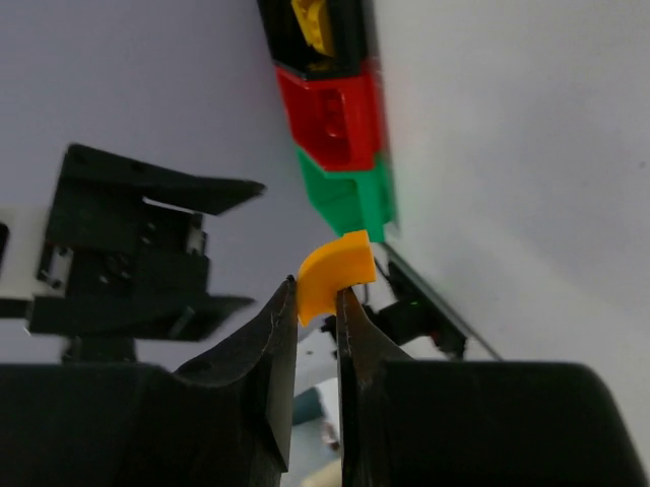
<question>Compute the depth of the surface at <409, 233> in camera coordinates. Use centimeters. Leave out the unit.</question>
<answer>56.3</answer>
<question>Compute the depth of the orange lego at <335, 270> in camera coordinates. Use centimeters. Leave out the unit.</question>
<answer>13.7</answer>
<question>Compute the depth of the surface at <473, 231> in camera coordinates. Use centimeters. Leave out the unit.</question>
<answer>40.8</answer>
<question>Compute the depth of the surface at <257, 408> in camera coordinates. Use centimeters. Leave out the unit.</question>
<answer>6.6</answer>
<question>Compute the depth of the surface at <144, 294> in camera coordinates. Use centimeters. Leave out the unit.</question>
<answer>24.5</answer>
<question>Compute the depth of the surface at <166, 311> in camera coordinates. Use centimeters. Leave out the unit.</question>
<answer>23.2</answer>
